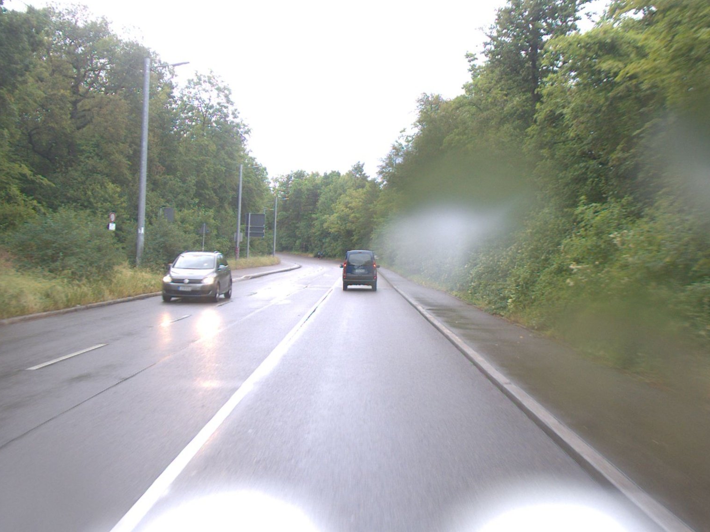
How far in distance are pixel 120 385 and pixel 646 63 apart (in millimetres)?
8413

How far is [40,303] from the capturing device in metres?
18.1

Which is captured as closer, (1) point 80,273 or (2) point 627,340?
(2) point 627,340

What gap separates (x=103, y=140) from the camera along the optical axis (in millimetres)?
48558

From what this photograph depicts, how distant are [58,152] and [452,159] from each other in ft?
94.2

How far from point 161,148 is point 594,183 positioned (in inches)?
2092

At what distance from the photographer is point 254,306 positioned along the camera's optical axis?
72.6 feet

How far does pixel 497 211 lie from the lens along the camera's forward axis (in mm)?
25680

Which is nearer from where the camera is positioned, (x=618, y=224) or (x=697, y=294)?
(x=697, y=294)

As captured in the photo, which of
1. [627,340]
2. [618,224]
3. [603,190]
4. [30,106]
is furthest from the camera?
[30,106]

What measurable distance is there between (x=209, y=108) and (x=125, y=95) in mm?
17497

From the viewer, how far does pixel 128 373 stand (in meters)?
9.65

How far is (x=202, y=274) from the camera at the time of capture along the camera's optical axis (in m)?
24.6

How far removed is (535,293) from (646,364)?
5.54 meters

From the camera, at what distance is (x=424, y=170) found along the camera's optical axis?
45.1 metres

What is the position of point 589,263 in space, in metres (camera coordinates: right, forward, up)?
(4.25, 13.47, 0.05)

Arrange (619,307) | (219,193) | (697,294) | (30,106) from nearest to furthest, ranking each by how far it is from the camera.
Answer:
(697,294) < (619,307) < (30,106) < (219,193)

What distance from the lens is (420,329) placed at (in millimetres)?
16021

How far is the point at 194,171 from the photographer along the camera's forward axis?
65.5m

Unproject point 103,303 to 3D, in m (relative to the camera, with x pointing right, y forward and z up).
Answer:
(-7.14, 21.71, -1.02)

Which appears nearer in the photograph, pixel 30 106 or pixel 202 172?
pixel 30 106

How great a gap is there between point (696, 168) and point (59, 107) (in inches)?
1750

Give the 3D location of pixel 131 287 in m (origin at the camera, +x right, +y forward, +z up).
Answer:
(-7.33, 25.01, -0.67)
